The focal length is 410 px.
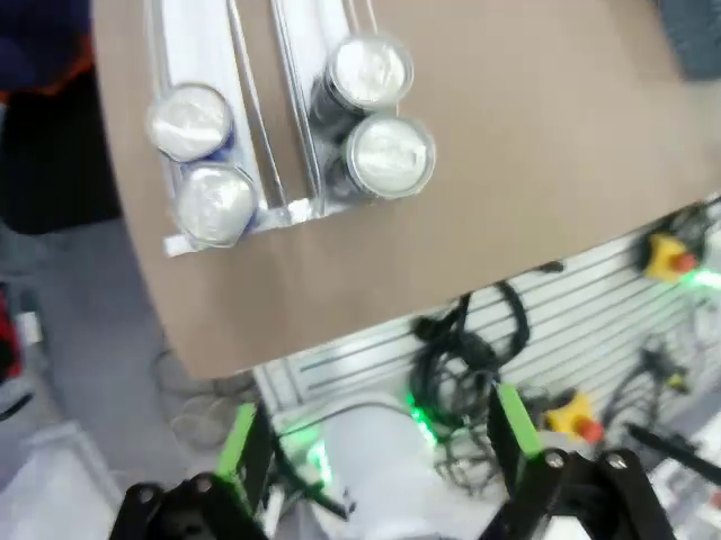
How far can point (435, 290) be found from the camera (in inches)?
16.59

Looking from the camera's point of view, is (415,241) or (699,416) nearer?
(415,241)

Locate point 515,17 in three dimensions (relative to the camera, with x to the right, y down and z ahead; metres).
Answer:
(0.185, -0.312, 0.400)

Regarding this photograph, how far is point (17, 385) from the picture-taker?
986 millimetres

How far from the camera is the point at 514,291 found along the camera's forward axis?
587mm

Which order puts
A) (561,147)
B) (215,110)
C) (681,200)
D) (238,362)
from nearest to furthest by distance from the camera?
1. (215,110)
2. (238,362)
3. (561,147)
4. (681,200)

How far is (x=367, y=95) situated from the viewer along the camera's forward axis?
23.6 centimetres

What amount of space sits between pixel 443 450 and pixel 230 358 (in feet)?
1.14

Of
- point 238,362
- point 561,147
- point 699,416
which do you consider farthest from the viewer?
point 699,416

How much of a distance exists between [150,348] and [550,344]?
118.7 cm

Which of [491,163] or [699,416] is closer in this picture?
[491,163]

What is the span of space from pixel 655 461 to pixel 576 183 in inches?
27.84

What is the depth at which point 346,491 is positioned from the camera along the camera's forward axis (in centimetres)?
45.6

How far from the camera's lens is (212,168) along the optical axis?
0.23m

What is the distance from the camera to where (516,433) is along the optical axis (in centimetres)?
10.3

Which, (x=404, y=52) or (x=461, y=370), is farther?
(x=461, y=370)

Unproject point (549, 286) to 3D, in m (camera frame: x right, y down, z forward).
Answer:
(0.299, 0.016, 0.607)

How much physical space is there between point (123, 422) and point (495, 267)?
1390 mm

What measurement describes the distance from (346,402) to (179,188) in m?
0.40

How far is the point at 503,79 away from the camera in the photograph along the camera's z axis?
407 mm

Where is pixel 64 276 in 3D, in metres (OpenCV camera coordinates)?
(-1.008, -0.001, 1.137)

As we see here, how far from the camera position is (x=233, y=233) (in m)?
0.24

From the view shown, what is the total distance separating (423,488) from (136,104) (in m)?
0.51
